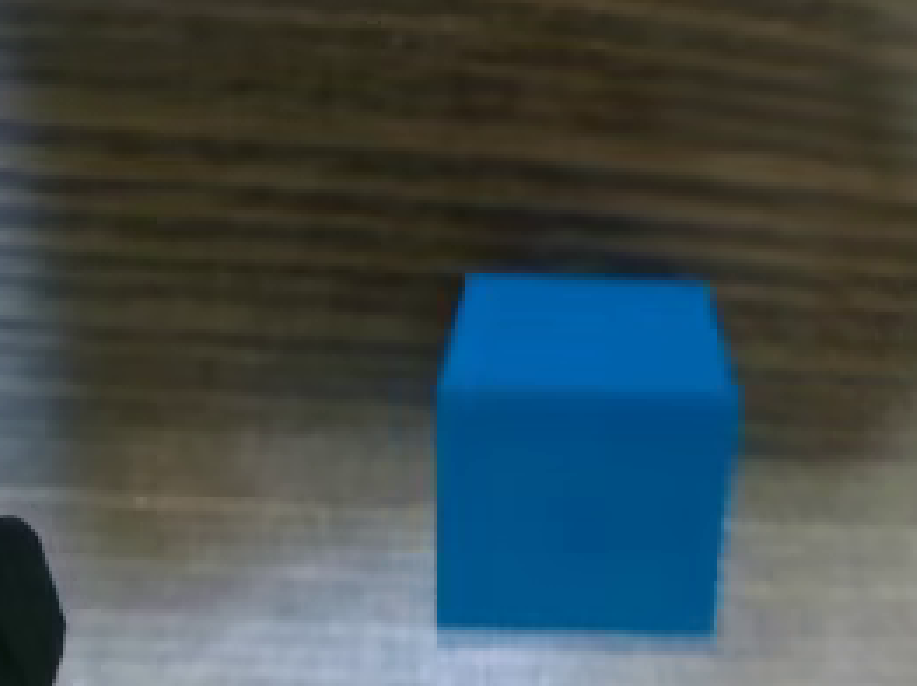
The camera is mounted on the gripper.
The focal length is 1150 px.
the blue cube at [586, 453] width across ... 2.5 centimeters.
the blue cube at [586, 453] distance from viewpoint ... 9.8 centimeters.
